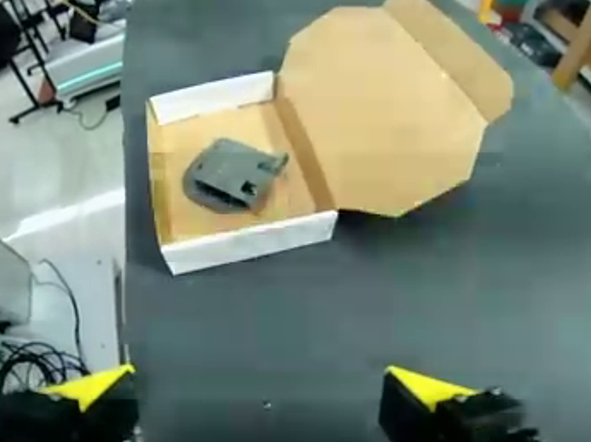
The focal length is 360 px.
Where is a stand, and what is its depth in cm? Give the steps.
Position in the image: (232, 168)
Edge pixels: (223, 212), (243, 142)
Size in the image = √((243 − 223)² + (212 − 142)²) = 73 px
Physical size ≈ 7.3 cm
Distance from the camera = focal length × physical size ÷ size in the image = 360 × 7.3 ÷ 73 = 36.0 cm
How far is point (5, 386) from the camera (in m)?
0.841
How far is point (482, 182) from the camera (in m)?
0.337
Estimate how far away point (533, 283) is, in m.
0.274
